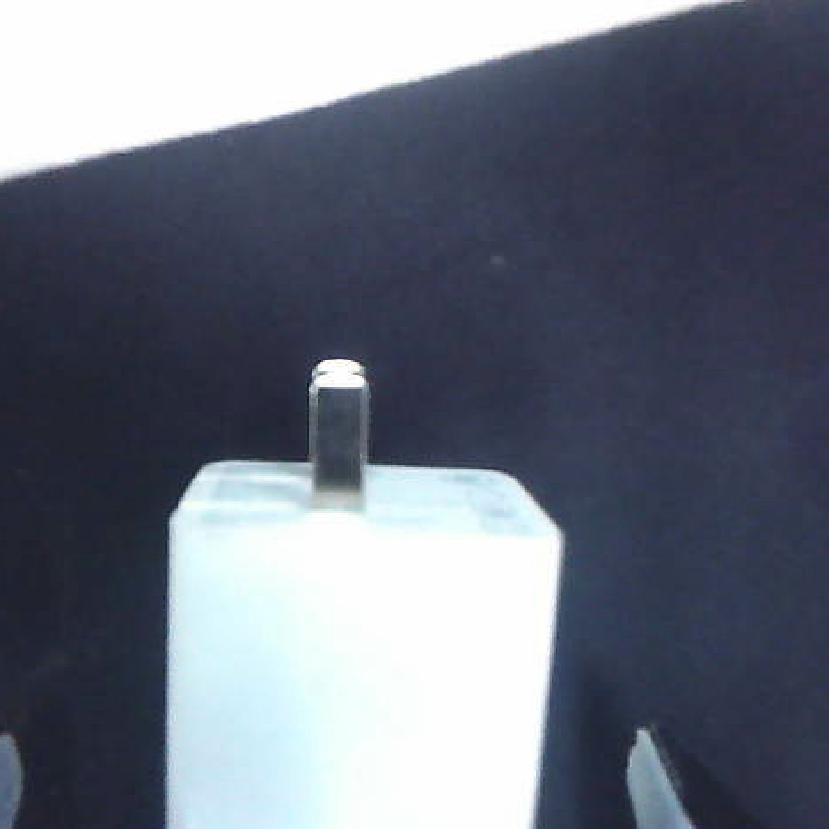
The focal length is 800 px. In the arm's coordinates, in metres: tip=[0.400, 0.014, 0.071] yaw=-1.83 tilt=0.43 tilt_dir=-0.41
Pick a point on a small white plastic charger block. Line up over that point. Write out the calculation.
Small white plastic charger block: at (361, 655)
Spot straight below the gripper: (325, 737)
Gap right in the picture ≈ 0.005 m
Gap up in the picture ≈ 0.014 m
Picture right, in the arm's axes = (cos(yaw), sin(yaw)) = (cos(-1.83), sin(-1.83)) = (-0.256, -0.967)
Picture up, in the arm's axes = (-sin(yaw), cos(yaw)) = (0.967, -0.256)
Move = gap right × picture right + gap up × picture up = 0.005 × (-0.256, -0.967) + 0.014 × (0.967, -0.256) = (0.012, -0.008) m
Goal = tip + move = (0.400, 0.014) + (0.012, -0.008) = (0.412, 0.006) m
Length of the move = √(0.012² + (-0.008)²) = 0.014 m
Lined up before the move (within 0.02 m)? 0.014 < 0.02, so yes
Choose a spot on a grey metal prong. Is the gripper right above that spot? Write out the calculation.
Grey metal prong: at (345, 471)
Spot straight below the gripper: (325, 737)
Gap right in the picture ≈ 0.002 m
Gap up in the picture ≈ 0.032 m
Picture right, in the arm's axes = (cos(yaw), sin(yaw)) = (cos(-1.83), sin(-1.83)) = (-0.256, -0.967)
Picture up, in the arm's axes = (-sin(yaw), cos(yaw)) = (0.967, -0.256)
Move = gap right × picture right + gap up × picture up = 0.002 × (-0.256, -0.967) + 0.032 × (0.967, -0.256) = (0.030, -0.010) m
Goal = tip + move = (0.400, 0.014) + (0.030, -0.010) = (0.430, 0.004) m
Length of the move = √(0.030² + (-0.010)²) = 0.032 m
Lined up (within 0.02 m)? 0.032 ≥ 0.02, so no
